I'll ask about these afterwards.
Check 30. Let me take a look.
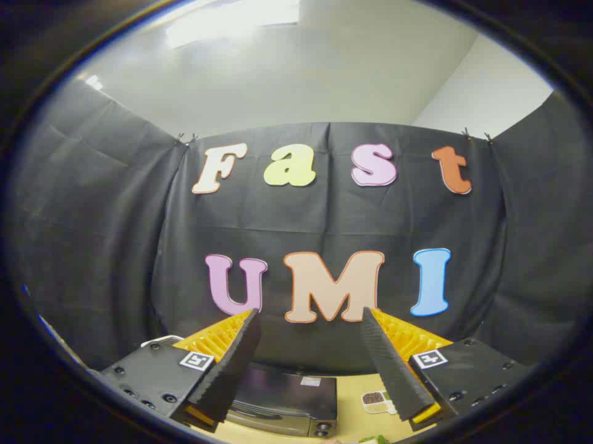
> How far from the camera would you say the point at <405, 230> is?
66.1 cm
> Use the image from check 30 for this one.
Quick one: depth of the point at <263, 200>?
79.8 cm
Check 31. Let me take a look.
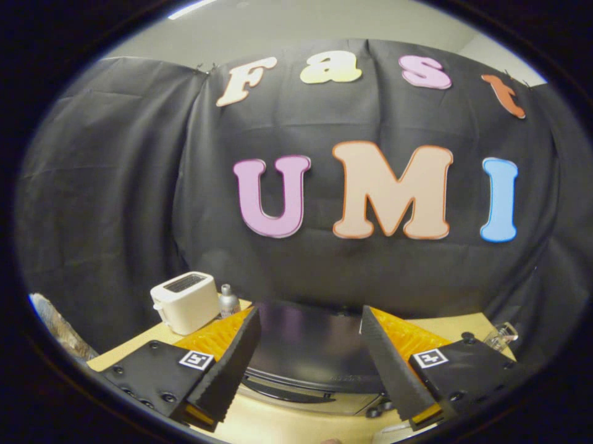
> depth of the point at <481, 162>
39.4 cm
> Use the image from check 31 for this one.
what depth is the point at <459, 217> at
45.0 cm
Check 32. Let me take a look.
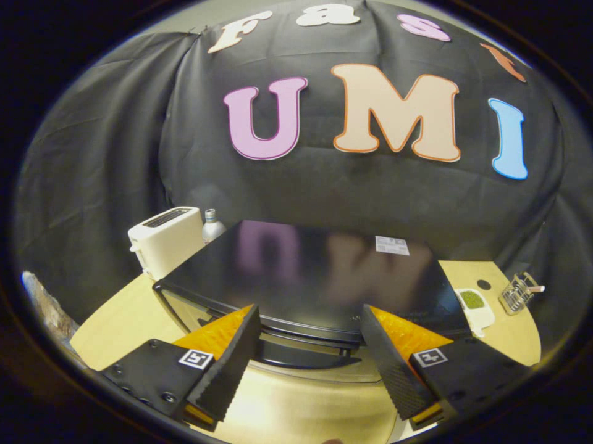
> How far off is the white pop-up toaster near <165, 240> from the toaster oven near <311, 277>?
38.3 cm
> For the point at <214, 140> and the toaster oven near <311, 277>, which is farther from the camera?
The point at <214, 140>
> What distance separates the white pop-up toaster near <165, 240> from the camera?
40.0 cm
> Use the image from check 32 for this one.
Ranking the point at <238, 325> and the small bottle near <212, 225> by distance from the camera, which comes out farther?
The small bottle near <212, 225>
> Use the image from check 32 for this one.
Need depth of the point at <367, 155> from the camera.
48.0 cm
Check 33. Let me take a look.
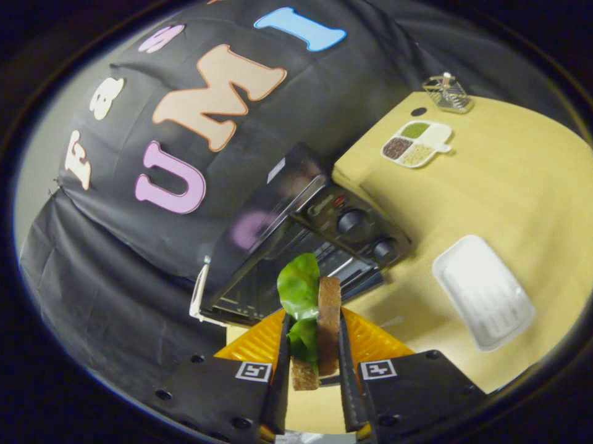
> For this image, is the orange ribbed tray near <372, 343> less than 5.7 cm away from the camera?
No
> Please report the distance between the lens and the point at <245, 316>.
31.7 cm
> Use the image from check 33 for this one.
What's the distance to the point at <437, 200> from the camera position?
27.0 cm
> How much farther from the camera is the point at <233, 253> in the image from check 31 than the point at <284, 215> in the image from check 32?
9.7 cm
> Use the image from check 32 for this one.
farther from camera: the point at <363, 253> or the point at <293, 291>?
The point at <363, 253>
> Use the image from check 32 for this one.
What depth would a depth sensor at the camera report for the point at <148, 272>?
40.3 cm
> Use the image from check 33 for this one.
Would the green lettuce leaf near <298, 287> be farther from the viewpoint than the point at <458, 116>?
No
